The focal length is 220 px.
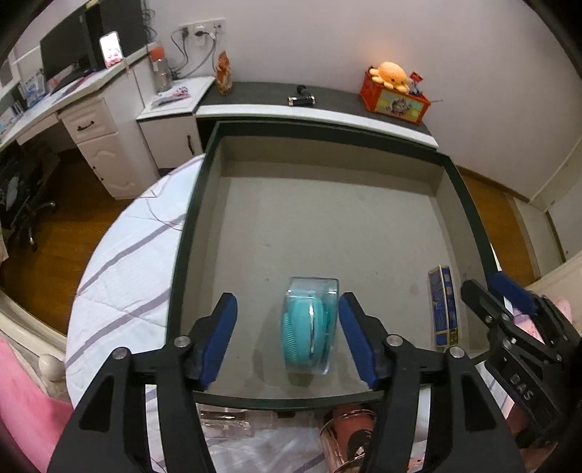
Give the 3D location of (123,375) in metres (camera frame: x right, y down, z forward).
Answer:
(-0.054, 0.045, 0.049)

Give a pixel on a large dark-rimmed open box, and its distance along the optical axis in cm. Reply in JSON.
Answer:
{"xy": [189, 233], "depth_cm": 15.0}

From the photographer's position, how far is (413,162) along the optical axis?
231mm

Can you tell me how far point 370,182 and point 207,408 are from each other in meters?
0.27

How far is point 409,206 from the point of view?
23.8cm

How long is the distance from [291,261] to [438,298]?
0.491 ft

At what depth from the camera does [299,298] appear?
12.6 cm

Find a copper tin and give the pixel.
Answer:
[349,433]

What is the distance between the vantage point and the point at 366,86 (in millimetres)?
917

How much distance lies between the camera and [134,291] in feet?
0.55

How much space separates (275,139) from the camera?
0.22m

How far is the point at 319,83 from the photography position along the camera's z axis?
99.6cm

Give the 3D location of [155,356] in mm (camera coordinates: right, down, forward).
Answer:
(-49, 44, 65)

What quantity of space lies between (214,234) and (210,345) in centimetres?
13.9

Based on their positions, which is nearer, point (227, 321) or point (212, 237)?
point (227, 321)

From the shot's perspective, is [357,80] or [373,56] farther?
[357,80]

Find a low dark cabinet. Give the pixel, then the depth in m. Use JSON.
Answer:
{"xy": [320, 105], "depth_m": 0.892}

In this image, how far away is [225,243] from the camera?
0.645 feet

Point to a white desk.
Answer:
(84,109)

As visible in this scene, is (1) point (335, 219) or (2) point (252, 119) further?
(2) point (252, 119)

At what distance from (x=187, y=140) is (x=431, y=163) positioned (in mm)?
1016

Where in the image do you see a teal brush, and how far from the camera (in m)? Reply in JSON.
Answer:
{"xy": [310, 329], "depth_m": 0.116}
